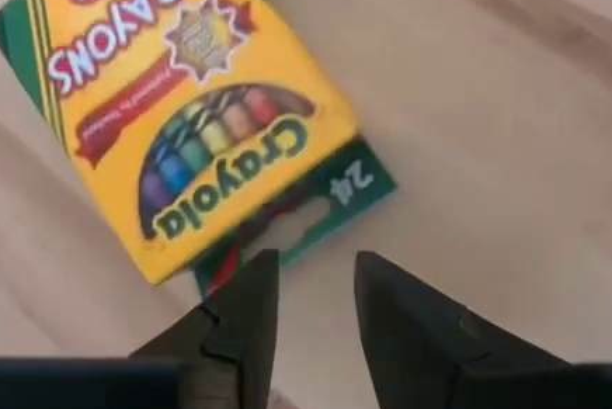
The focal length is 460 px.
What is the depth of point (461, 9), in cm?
13.2
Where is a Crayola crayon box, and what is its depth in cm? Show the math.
Location: (198, 106)
Edge pixels: (73, 165), (289, 28)
Apparent size = sqrt((289 - 73)**2 + (165 - 28)**2) = 256 px
Actual size ~ 7.2 cm
Depth = focal length * actual size / apparent size = 460 * 7.2 / 256 = 12.9 cm
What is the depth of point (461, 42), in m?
0.132
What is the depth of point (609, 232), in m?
0.123
